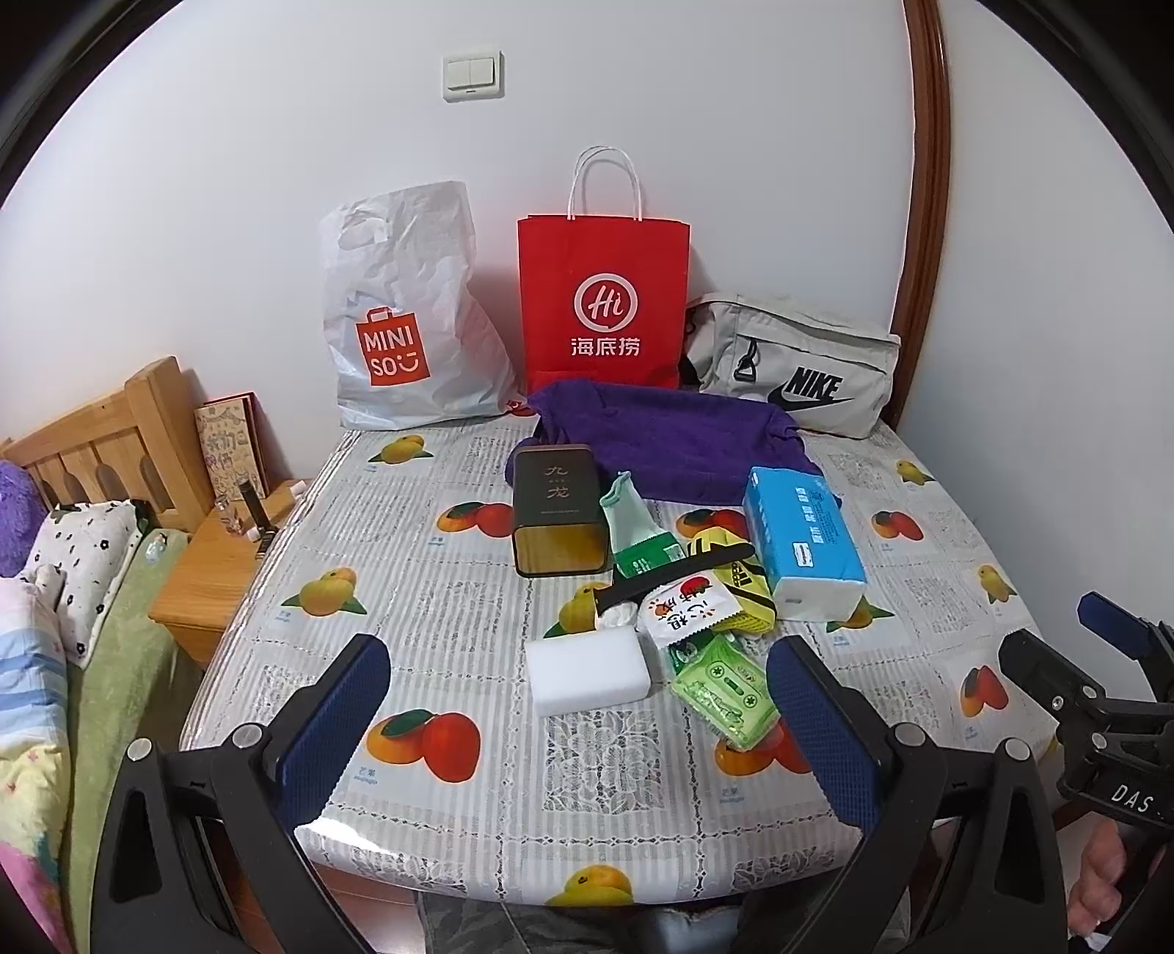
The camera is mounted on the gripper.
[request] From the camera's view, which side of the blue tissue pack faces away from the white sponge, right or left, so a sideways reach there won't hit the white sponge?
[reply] right
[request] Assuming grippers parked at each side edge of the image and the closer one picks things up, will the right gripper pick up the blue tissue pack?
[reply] yes
